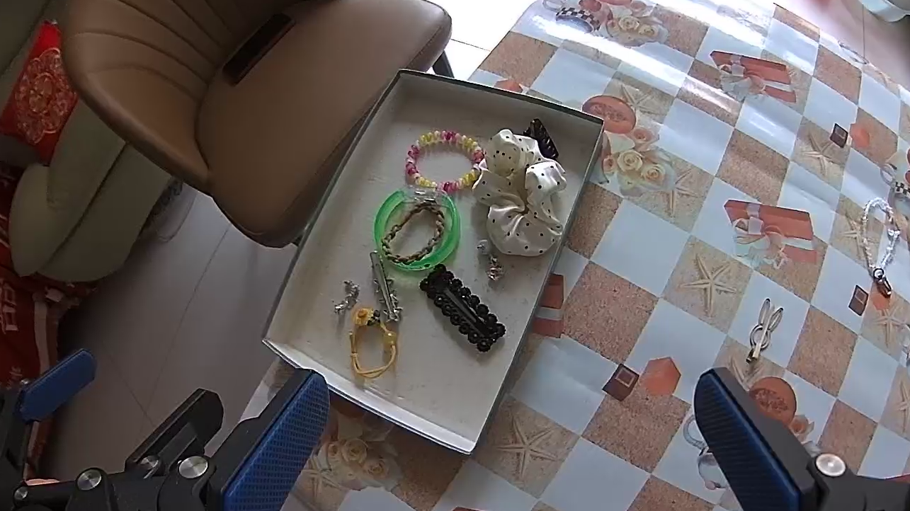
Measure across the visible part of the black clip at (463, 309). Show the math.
Physical size ≈ 7.9 cm
Edge pixels: (429, 275), (495, 341)
Apparent size = √((495 - 429)² + (341 - 275)²) = 93 px
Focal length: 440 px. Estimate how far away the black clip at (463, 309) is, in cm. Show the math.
Depth = focal length · physical size / apparent size = 440 · 7.9 / 93 = 37.4 cm
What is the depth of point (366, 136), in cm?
39.0
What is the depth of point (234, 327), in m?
0.990
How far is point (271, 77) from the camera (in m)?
0.633
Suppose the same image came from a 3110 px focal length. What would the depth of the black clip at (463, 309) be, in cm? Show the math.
Depth = focal length · physical size / apparent size = 3110 · 7.9 / 93 = 264.2 cm
